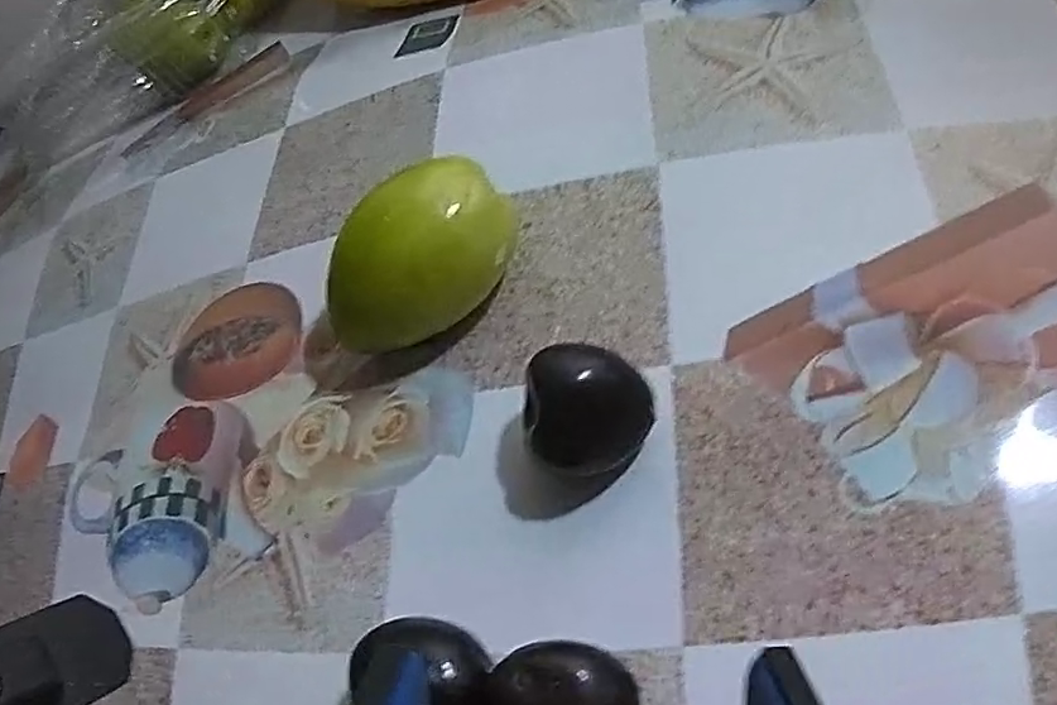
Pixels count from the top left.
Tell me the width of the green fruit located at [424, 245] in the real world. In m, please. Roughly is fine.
0.05 meters

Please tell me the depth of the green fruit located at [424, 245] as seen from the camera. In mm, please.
166 millimeters

